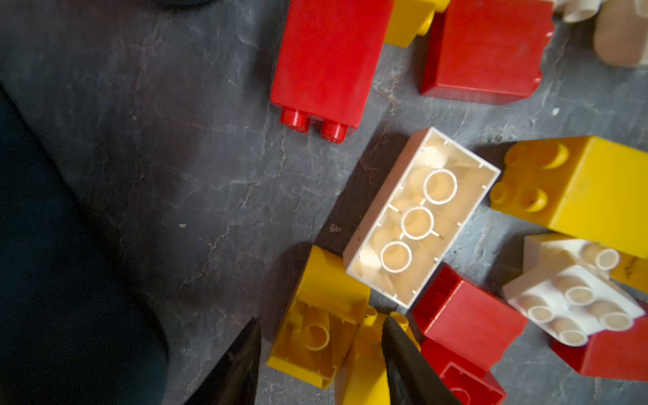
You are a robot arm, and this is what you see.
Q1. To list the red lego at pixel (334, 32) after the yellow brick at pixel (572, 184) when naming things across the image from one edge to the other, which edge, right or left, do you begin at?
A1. right

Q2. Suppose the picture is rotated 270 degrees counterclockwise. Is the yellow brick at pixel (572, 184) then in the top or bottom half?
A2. bottom

